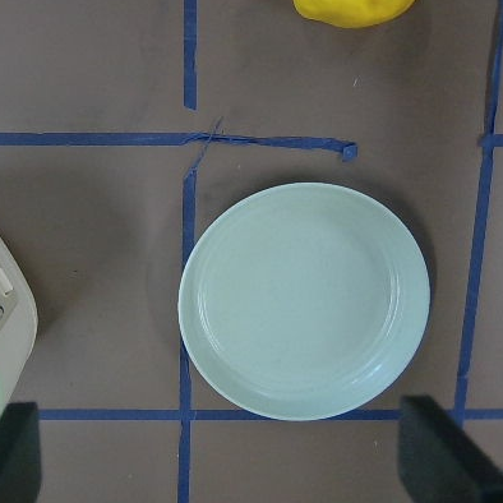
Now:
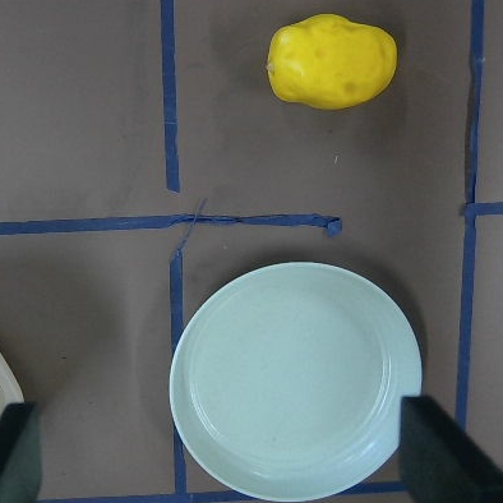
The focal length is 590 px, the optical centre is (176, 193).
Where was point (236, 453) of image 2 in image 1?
[241, 372]
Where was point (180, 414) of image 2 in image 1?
[188, 331]
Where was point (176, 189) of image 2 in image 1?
[193, 107]
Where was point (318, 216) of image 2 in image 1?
[334, 140]
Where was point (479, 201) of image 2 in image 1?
[498, 131]
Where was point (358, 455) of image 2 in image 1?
[361, 379]
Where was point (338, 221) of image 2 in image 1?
[354, 146]
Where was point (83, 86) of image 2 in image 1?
out of view
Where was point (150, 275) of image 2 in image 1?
[163, 192]
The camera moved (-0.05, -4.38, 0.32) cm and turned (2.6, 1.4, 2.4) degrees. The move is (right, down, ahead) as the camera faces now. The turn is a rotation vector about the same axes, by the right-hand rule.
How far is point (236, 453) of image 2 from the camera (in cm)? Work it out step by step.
Match in image 1: (241, 372)
Lens distortion: small
With the camera's turn undone = (241, 372) rotated by (-2.6, -1.4, -2.4) degrees = (235, 399)
Parallax in y = 399 − 453 = -54 px
Pixels from centre = 399 − 193 = 206 px
Depth = (focal length × move down − pixels from centre × move ahead) ÷ parallax = (590 × (-4.38) − 206 × 0.32) ÷ (-54) = (-2584.2 − 65.92) ÷ (-54) = -2650.12 ÷ (-54) = 49.1 cm
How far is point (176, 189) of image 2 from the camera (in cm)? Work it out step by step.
Match in image 1: (193, 107)
Lens distortion: small
With the camera's turn undone = (193, 107) rotated by (-2.6, -1.4, -2.4) degrees = (175, 134)
Parallax in y = 134 − 189 = -55 px
Pixels from centre = 134 − 193 = -59 px
Depth = (focal length × move down − pixels from centre × move ahead) ÷ parallax = (590 × (-4.38) − (-59) × 0.32) ÷ (-55) = (-2584.2 − (-18.88)) ÷ (-55) = -2565.32 ÷ (-55) = 46.6 cm
